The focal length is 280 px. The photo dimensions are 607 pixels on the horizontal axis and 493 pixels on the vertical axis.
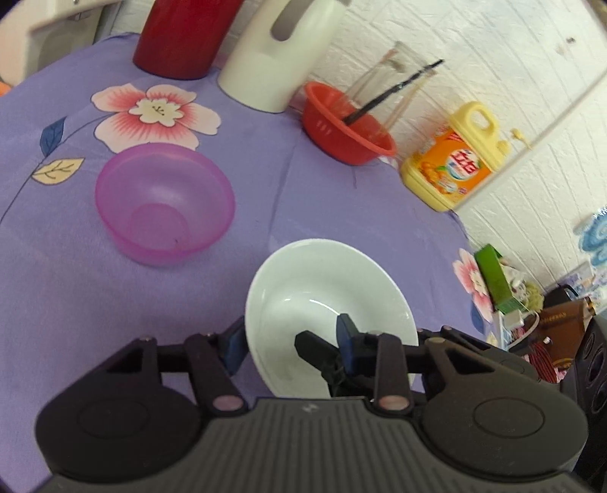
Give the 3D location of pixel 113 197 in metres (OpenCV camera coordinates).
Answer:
(-0.134, -0.037, 0.152)

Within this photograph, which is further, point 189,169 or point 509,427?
point 189,169

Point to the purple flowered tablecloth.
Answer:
(57, 296)

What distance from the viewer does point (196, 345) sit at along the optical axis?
3.46 inches

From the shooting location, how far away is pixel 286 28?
0.854 feet

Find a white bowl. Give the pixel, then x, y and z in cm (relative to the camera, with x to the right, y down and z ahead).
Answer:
[326,303], at (0.9, 3.6, 19.7)

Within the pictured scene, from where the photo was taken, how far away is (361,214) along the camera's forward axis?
377mm

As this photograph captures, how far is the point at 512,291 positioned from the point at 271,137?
0.831m

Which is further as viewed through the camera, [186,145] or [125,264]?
[186,145]

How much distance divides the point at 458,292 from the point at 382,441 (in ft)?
1.437

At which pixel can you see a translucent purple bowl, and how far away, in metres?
(163, 201), 0.209 metres

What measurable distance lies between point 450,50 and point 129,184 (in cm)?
57.1

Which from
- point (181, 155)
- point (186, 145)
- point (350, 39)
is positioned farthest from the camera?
point (350, 39)

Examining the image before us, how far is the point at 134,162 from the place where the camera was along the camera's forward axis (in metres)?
0.170

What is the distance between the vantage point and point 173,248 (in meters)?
0.195

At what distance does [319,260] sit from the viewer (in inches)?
7.12

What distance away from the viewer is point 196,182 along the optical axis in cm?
20.6

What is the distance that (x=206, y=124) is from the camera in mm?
293

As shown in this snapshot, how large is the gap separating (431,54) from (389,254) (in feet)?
1.335

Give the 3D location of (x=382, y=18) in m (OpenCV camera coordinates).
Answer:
(0.125, -0.422, 0.367)
